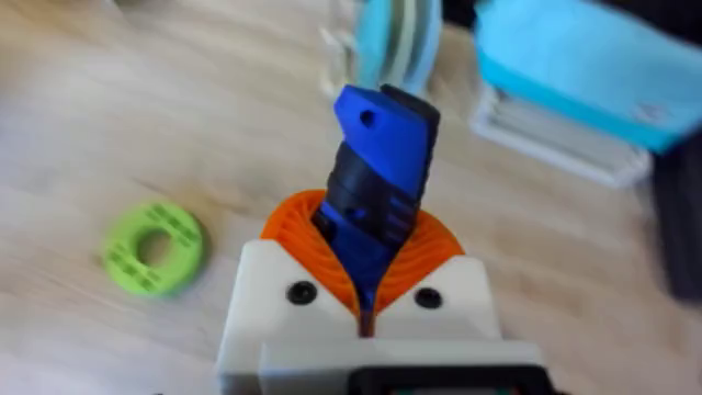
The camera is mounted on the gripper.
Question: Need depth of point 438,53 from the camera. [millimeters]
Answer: Around 516 mm

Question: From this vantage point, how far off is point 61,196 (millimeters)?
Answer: Around 409 mm

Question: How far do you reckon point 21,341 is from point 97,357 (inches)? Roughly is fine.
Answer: Around 3 in

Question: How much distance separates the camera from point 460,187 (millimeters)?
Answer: Around 457 mm

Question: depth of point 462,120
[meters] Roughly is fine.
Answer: Around 0.49 m

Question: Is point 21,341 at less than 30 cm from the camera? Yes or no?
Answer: No

